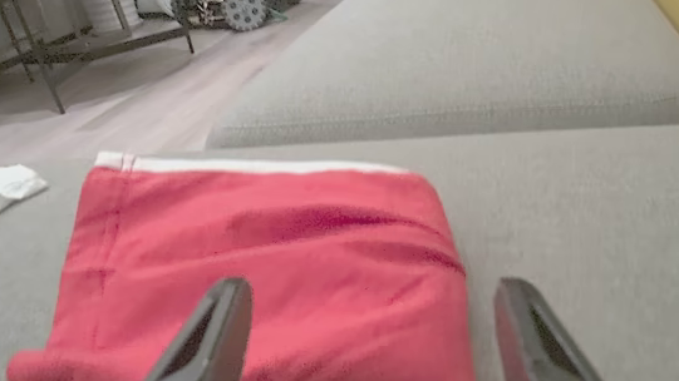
I'd like the distance from the camera to the folded garment at <286, 245>. No need to be exact. 240 mm
Estimate depth: the spot at pixel <126, 312>. No need to be exact. 233 mm
I need the actual distance from the folded garment at <286, 245> to the spot at pixel <636, 104>, not the on-screen one. No need to be exact. 472 mm
From where this photo was taken, how far away is the spot at pixel <136, 322>? No need to be exact. 231 mm
Would you say the spot at pixel <353, 68> is behind the spot at pixel <32, 267>, depth-wise, from the camera's view? Return a boolean. true
How far from the camera would you say the spot at pixel <9, 331> is? No need to be exact. 315 mm
